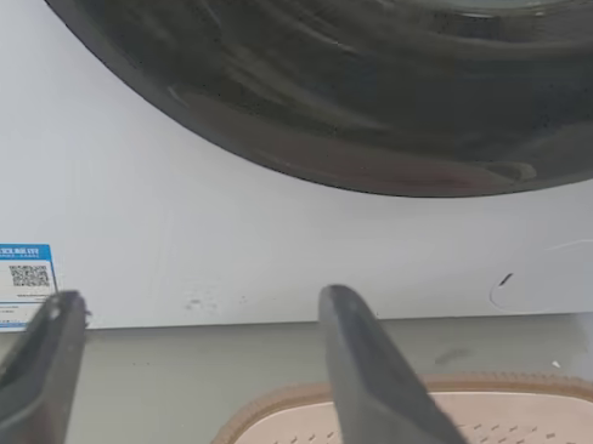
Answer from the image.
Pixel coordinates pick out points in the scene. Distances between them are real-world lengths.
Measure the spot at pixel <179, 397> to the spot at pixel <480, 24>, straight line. roughly 0.369 metres
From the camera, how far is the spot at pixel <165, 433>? roughly 0.484 metres
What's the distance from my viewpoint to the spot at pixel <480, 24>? roughly 0.339 metres
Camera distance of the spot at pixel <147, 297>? roughly 0.492 metres
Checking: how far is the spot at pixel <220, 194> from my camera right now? roughly 0.408 metres
